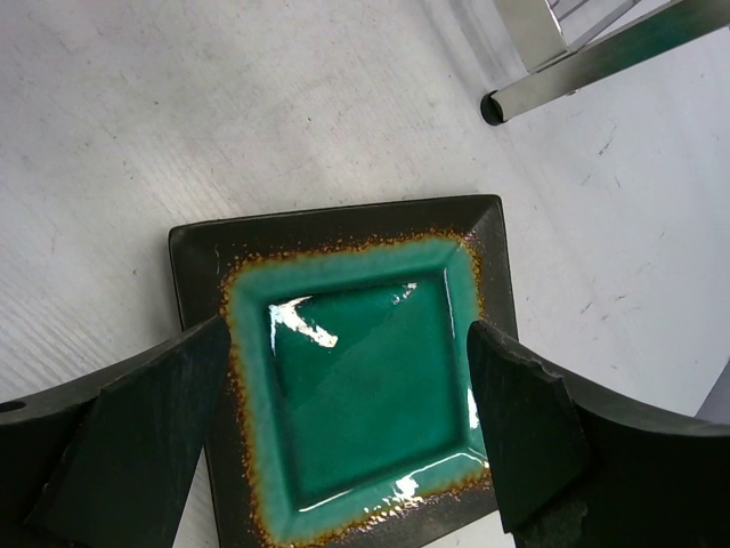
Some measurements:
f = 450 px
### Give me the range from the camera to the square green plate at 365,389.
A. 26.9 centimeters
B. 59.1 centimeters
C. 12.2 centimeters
A. 26.9 centimeters

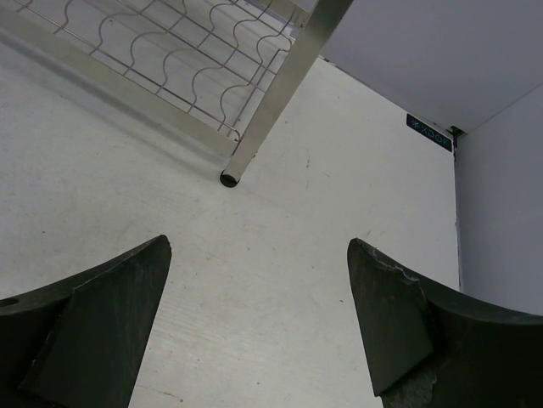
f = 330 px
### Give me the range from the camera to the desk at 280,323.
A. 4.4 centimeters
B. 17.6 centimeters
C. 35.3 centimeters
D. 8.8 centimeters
C. 35.3 centimeters

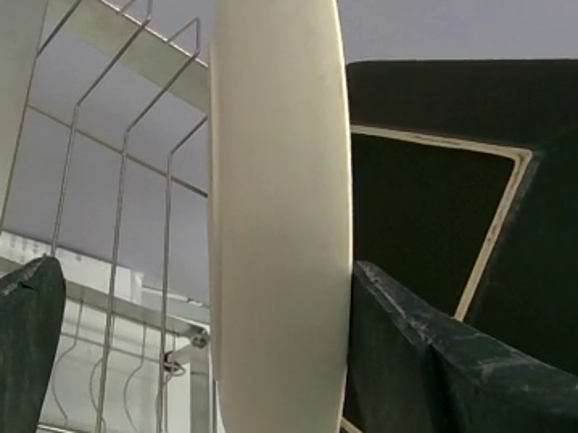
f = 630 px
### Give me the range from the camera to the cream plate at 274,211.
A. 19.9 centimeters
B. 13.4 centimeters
B. 13.4 centimeters

